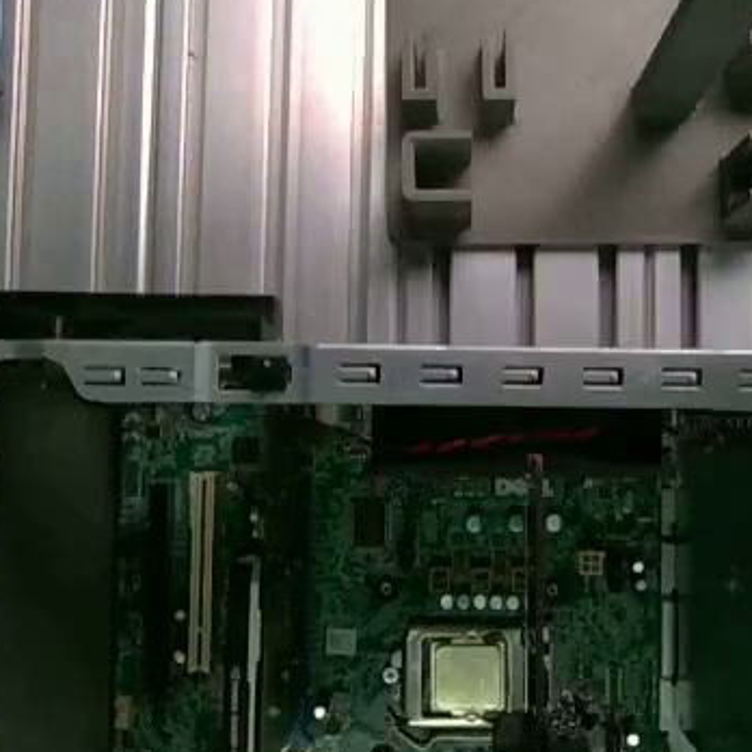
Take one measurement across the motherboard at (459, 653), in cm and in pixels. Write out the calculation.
Physical size ≈ 24.4 cm
Edges: (115, 653), (660, 653)
Size in pixels = 660 − 115 = 545 px
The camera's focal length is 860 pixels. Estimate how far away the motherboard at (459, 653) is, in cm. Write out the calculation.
Depth = focal length × physical size ÷ size in pixels = 860 × 24.4 ÷ 545 = 38.5 cm
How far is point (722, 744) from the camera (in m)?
0.324
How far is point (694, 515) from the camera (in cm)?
37.0
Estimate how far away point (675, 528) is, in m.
0.401
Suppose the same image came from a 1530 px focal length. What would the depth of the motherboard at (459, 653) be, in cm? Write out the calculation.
Depth = focal length × physical size ÷ size in pixels = 1530 × 24.4 ÷ 545 = 68.5 cm
